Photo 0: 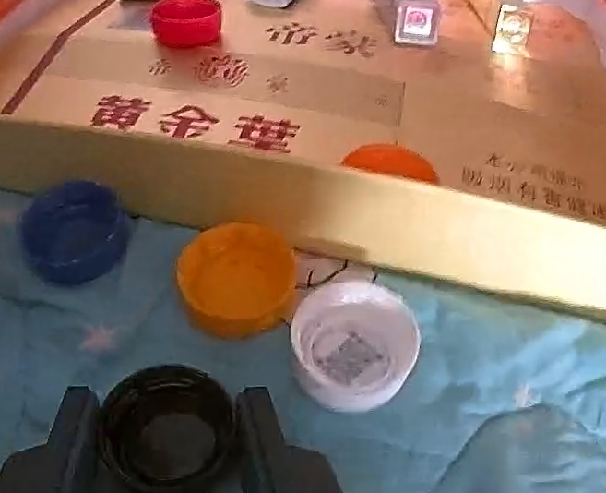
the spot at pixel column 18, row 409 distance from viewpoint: 125 millimetres
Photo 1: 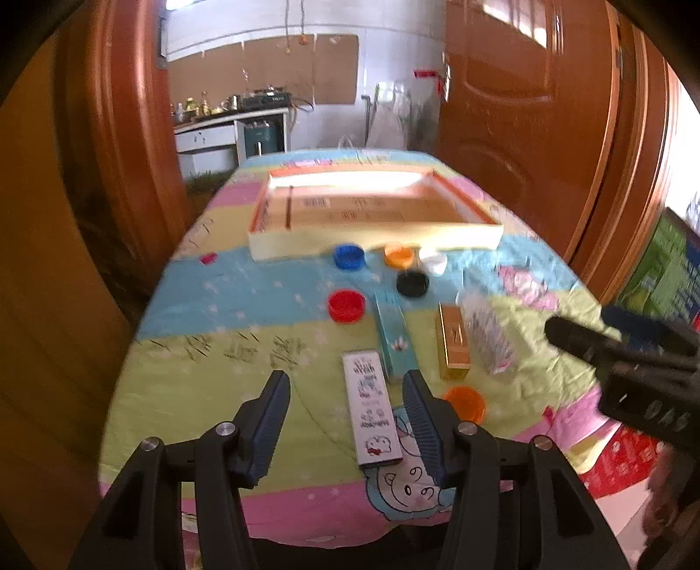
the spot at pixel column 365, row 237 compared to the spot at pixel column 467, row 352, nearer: the spot at pixel column 467, row 352
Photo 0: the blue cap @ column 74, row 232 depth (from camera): 155 millimetres
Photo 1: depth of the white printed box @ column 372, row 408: 153 millimetres
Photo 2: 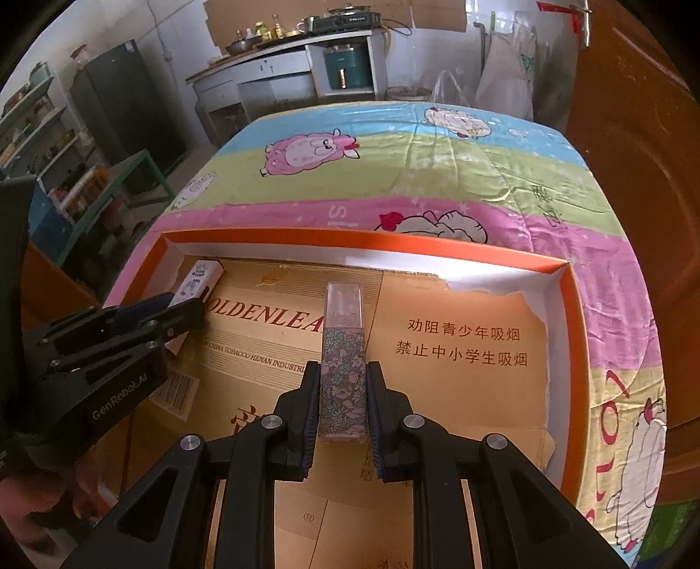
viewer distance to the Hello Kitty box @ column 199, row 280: 176 millimetres
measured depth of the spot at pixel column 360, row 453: 112 millimetres
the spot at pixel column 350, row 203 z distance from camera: 210 millimetres
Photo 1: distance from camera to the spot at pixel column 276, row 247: 263 millimetres
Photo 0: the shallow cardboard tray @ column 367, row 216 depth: 145 millimetres
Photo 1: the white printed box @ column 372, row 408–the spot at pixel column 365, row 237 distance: 178 millimetres
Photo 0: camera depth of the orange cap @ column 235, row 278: 146 millimetres
